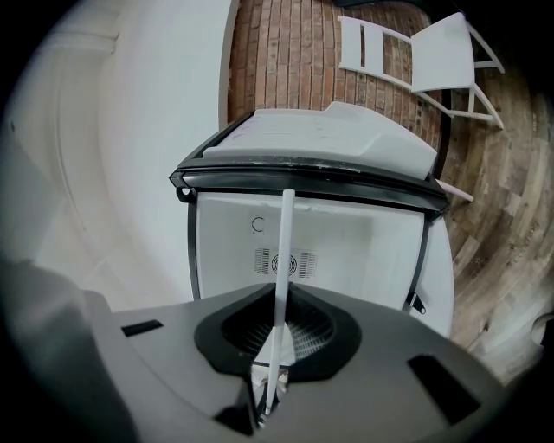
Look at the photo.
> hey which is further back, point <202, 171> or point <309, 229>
point <309, 229>
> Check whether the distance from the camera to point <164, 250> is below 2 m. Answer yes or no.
Yes
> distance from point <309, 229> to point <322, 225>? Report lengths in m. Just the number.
0.042
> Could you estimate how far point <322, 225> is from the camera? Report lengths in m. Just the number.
0.390
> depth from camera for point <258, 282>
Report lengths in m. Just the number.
0.420
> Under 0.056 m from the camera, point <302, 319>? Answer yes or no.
No
